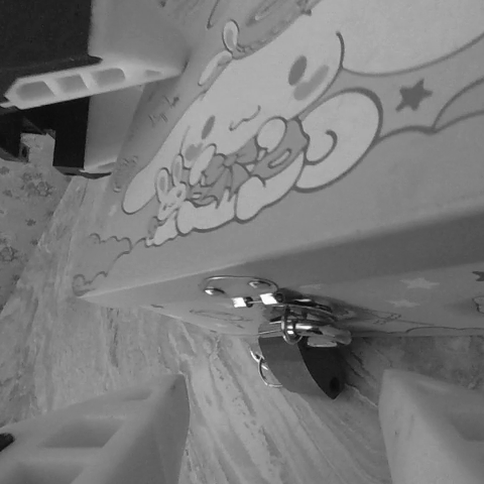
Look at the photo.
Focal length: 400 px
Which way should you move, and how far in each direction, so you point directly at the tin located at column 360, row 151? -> Right 1.1 cm / up 6.0 cm
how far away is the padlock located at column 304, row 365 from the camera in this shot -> About 11.3 cm
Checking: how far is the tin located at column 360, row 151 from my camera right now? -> About 5.8 cm
